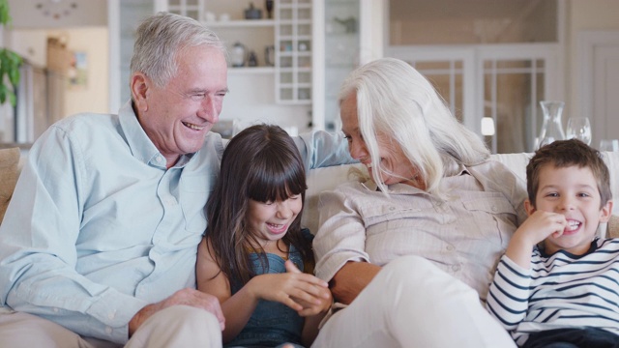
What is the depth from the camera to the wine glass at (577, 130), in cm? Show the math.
Edge pixels: (586, 116), (586, 144)
Physical size parallel to the image plane: about 9.4 cm
Size in pixels = 144 - 116 = 28 px
Focal length: about 710 px
Depth = focal length * physical size / size in pixels = 710 * 9.4 / 28 = 238.4 cm
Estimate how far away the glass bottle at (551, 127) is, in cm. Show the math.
Edge pixels: (549, 100), (547, 144)
Physical size parallel to the image plane: about 15.0 cm
Size in pixels = sqrt((549 - 547)^2 + (144 - 100)^2) = 44 px
Depth = focal length * physical size / size in pixels = 710 * 15.0 / 44 = 242.0 cm
